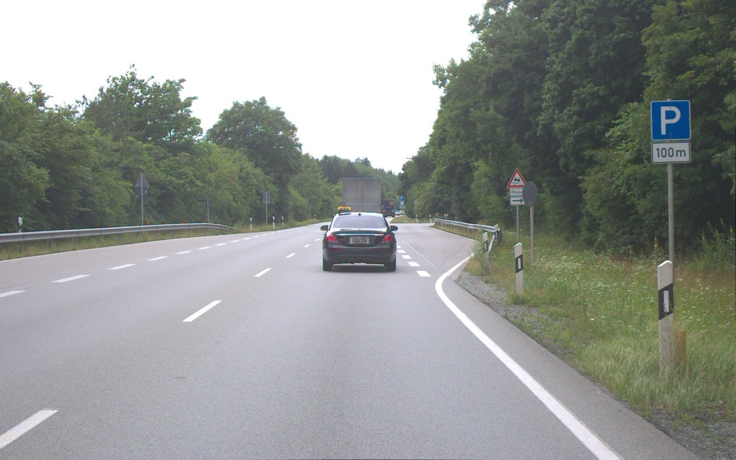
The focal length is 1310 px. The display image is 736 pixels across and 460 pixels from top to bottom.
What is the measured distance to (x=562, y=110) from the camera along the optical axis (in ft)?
160

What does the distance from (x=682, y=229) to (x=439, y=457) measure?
28315mm

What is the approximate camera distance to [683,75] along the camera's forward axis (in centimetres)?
3443

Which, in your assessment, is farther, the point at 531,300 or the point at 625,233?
the point at 625,233

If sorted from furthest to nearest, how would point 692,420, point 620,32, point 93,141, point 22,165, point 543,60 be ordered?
point 93,141, point 543,60, point 22,165, point 620,32, point 692,420

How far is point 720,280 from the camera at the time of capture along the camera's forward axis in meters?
24.9

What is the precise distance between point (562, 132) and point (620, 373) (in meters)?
38.7

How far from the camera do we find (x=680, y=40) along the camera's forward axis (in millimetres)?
33707

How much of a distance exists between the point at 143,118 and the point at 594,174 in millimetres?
32723

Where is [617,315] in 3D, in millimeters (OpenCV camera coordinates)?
(3295, 1173, 17192)

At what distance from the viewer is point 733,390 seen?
10.6m

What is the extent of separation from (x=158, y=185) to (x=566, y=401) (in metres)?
59.7

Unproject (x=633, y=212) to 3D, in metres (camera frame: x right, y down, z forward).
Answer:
(8.60, -0.40, 42.06)

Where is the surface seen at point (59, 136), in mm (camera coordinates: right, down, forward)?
(-12901, -3727, 55397)

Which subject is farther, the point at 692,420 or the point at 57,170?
the point at 57,170

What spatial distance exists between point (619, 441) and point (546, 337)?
699 cm

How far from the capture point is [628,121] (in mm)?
40079

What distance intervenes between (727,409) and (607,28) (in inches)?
1443

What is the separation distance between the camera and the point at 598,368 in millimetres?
12276

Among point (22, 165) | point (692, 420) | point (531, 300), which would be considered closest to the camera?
point (692, 420)

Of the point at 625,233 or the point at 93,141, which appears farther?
the point at 93,141

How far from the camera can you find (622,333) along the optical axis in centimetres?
1534

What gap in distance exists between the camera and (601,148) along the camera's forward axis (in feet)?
150
